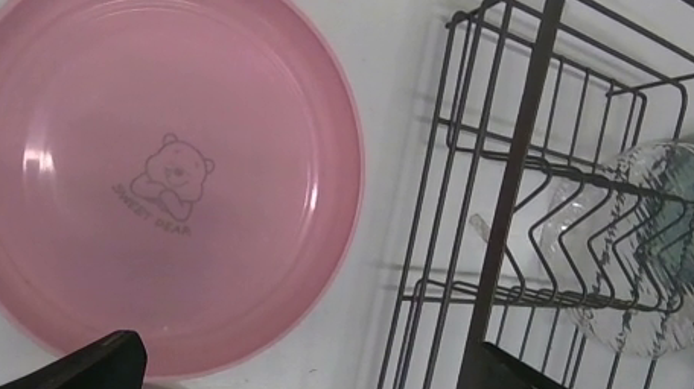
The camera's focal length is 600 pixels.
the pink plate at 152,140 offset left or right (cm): left 7.7
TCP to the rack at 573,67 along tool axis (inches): 12.6
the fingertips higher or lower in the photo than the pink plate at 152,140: lower
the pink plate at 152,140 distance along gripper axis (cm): 15.1
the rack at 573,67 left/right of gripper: right
